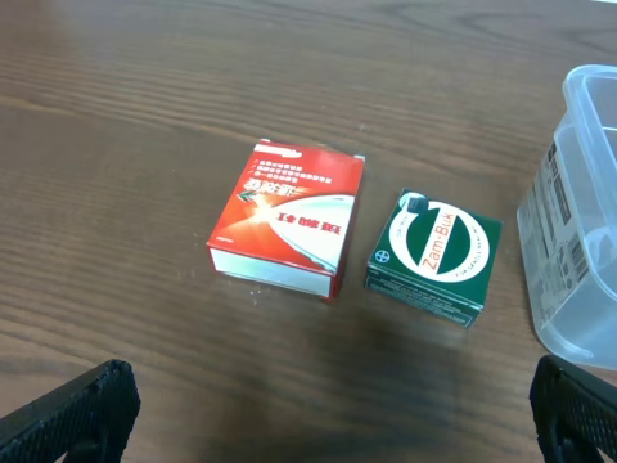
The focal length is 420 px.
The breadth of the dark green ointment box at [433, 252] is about six centimetres.
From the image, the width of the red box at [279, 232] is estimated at seven centimetres.
